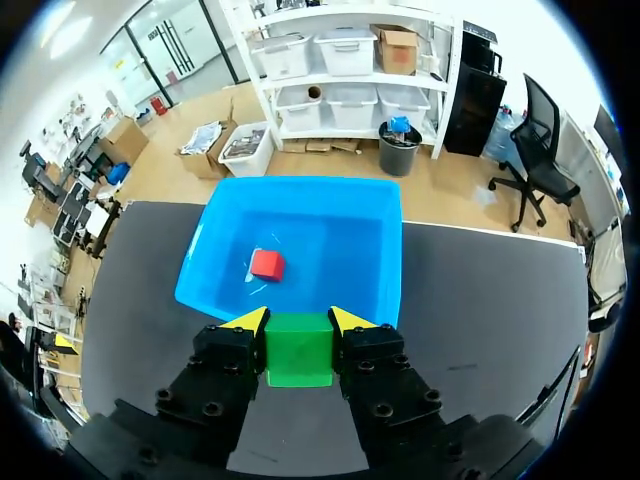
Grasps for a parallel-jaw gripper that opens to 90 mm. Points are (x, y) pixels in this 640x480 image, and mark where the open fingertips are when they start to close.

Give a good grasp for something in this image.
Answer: [[270, 290], [281, 251]]

